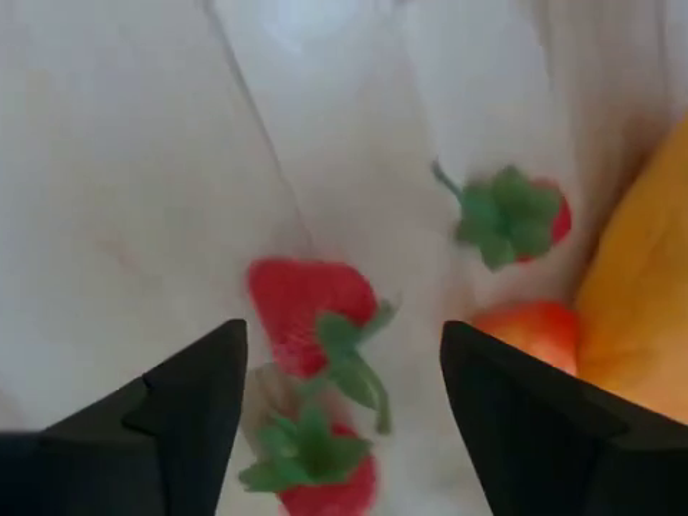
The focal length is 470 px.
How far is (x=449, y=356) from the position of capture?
10.3 cm

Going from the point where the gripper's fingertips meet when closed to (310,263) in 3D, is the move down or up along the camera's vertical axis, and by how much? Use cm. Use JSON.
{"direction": "up", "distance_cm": 1.8}

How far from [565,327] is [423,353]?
4.3 cm

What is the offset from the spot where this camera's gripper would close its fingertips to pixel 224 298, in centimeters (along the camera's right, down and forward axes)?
(-3.5, -0.8, 2.0)

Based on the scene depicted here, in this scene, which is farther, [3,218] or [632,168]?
[632,168]

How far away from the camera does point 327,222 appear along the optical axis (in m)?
0.132

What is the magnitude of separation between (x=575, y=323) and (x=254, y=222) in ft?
0.343

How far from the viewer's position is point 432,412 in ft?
0.533

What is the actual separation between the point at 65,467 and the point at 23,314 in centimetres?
9.9

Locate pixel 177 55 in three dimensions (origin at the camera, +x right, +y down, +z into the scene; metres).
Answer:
(-0.041, -0.049, 0.109)

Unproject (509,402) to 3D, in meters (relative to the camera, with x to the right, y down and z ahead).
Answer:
(0.027, 0.024, 0.079)

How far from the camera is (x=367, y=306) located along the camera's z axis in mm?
118

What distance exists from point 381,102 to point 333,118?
1.4cm

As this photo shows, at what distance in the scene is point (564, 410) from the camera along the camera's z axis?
0.067 metres

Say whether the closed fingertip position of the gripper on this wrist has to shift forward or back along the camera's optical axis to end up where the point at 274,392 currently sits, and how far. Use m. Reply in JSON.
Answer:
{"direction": "forward", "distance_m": 0.033}

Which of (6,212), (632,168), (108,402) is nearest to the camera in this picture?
(108,402)

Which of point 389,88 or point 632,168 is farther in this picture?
point 632,168

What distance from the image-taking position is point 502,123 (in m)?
0.140

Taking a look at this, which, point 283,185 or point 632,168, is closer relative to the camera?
point 283,185

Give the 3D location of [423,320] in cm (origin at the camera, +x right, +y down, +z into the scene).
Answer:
(2.5, 2.0, 15.1)

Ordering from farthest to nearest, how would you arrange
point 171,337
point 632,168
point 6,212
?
point 632,168
point 171,337
point 6,212

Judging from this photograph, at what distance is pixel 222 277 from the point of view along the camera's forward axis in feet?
0.419

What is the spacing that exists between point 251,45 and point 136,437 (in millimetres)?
96

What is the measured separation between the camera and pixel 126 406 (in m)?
0.062

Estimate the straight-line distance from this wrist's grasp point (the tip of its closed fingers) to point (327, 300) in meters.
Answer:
0.011

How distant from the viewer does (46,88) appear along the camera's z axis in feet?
0.337
